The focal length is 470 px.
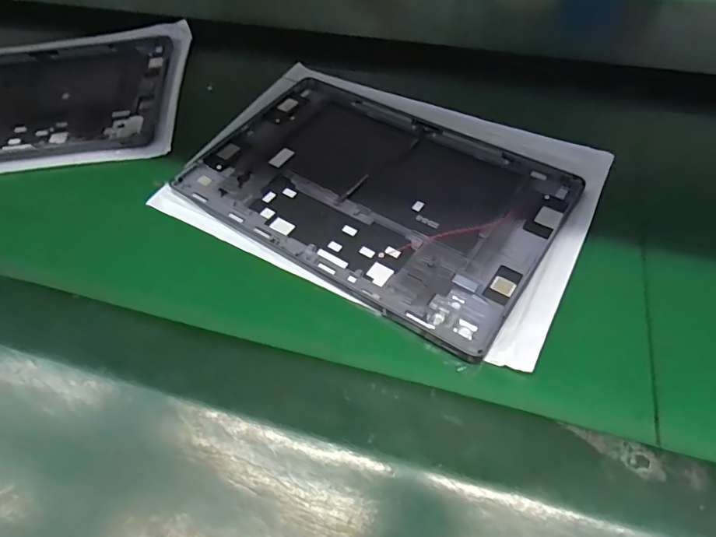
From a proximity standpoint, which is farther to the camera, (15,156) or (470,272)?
(15,156)

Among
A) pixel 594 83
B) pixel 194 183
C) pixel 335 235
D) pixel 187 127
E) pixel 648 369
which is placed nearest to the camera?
pixel 648 369

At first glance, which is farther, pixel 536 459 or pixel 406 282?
pixel 406 282

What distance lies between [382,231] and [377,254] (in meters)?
0.02

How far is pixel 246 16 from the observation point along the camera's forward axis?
137.3 centimetres

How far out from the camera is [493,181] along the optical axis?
33.9 centimetres

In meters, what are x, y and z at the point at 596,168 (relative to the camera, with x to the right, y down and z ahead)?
(0.170, -0.071, 0.333)

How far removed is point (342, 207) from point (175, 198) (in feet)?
0.41

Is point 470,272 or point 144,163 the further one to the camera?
point 144,163

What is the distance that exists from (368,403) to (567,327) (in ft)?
0.42

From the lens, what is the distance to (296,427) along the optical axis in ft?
0.77

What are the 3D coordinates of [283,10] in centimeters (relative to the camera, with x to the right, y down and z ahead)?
(-22.6, -78.4, 142.1)

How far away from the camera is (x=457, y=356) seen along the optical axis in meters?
0.26

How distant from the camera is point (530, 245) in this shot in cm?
29.7

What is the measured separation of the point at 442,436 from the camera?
8.86 inches

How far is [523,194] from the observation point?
32.8 cm

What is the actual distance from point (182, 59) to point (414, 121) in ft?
0.77

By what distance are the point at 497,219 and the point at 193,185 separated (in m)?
0.22

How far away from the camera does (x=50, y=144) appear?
0.38 meters

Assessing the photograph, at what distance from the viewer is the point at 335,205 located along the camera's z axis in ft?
1.08

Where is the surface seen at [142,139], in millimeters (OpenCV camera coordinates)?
(-177, -106, 384)

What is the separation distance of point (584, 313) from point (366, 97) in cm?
24.3

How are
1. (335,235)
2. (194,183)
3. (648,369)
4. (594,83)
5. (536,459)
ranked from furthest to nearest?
(594,83)
(194,183)
(335,235)
(648,369)
(536,459)
